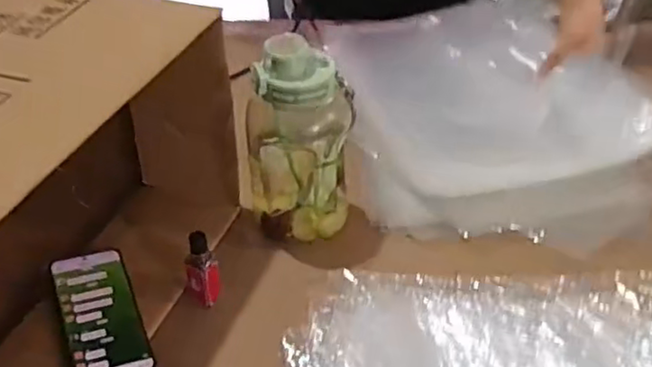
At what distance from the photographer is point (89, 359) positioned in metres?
0.574

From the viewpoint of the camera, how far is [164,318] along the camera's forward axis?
2.086 feet

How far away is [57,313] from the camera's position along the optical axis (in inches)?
23.72

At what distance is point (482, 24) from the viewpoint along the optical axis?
3.273 feet

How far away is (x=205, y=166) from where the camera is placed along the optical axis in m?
0.710

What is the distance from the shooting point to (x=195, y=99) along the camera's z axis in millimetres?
659

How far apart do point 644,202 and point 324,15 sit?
0.730 meters

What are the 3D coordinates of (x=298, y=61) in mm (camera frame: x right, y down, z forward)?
(-29, -110, 632)

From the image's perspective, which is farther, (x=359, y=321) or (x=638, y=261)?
(x=638, y=261)

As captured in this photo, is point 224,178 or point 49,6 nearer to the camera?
point 49,6

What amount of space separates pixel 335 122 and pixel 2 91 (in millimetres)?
309

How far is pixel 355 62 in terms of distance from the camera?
100.5 centimetres

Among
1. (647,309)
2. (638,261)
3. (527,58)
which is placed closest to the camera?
(647,309)

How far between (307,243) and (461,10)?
1.654 feet

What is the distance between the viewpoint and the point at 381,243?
727mm

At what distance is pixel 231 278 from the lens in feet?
2.285

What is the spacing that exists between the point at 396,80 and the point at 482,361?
0.509 m

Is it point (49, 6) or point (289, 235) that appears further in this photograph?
point (289, 235)

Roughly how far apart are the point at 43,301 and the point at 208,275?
166 mm

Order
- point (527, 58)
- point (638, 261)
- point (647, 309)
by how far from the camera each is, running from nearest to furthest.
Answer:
point (647, 309) < point (638, 261) < point (527, 58)

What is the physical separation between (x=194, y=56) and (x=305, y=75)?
0.107 metres

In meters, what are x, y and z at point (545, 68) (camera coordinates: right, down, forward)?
(0.286, -0.146, 0.943)

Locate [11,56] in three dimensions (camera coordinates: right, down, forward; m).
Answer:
(-0.267, -0.106, 0.548)
